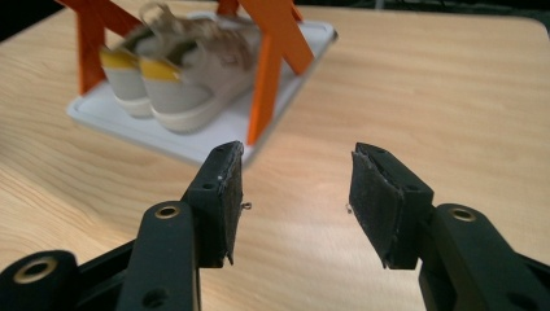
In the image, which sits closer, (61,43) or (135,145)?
(135,145)

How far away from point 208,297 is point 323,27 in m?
0.335

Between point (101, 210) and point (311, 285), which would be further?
point (101, 210)

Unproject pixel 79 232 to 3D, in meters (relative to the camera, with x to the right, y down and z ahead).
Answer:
(-0.155, 0.062, 0.223)

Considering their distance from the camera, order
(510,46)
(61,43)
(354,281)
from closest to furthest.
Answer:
(354,281) → (510,46) → (61,43)

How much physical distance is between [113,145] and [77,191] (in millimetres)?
55

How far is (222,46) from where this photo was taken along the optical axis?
0.256 metres

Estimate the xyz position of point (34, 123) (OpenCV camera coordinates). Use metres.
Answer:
(-0.279, -0.037, 0.325)

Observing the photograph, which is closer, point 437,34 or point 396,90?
point 396,90

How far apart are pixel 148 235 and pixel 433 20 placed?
0.434m

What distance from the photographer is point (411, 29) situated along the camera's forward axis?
0.358m

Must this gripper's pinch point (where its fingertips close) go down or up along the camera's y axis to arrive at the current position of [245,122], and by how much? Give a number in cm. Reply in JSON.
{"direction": "up", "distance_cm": 3.8}

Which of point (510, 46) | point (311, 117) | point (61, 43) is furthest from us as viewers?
point (61, 43)

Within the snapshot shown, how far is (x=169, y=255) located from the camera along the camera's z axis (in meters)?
0.055

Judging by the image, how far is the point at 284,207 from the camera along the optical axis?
215 millimetres

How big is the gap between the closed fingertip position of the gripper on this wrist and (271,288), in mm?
103

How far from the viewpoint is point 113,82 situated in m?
0.268

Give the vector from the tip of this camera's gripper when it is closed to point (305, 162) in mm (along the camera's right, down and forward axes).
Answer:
(17, 0, 128)

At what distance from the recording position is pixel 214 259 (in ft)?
0.256

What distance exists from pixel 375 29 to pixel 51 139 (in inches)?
16.08

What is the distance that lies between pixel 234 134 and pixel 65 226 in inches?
6.20

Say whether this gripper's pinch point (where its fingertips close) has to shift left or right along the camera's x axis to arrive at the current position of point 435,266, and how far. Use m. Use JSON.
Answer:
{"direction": "right", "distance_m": 0.030}

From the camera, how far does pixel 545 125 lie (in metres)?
0.236

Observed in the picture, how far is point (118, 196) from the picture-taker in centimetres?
24.2

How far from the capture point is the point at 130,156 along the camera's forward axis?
272 mm

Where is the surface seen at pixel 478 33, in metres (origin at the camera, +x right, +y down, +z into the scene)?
(0.245, -0.147, 0.337)

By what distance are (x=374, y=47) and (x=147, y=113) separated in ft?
0.892
